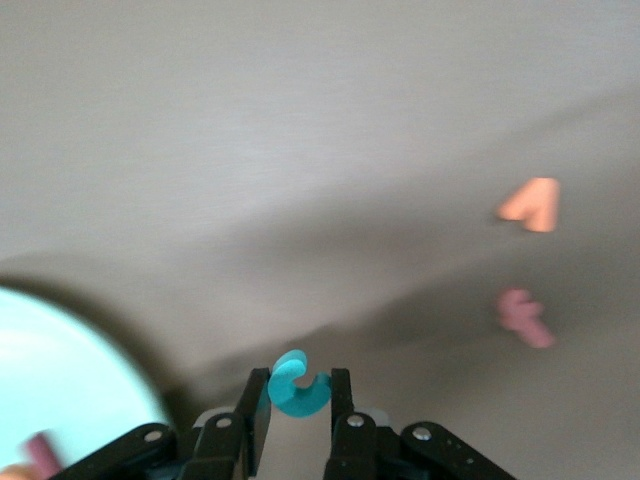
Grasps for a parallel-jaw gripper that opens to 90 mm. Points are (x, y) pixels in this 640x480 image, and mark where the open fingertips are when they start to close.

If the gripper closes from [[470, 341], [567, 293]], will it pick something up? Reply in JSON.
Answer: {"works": true}

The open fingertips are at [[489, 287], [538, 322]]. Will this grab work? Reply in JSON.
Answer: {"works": false, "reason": "finger_hits_object"}

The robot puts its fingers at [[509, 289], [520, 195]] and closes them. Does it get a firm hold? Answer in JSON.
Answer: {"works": false, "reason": "finger_hits_object"}

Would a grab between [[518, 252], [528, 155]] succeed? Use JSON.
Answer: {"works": true}

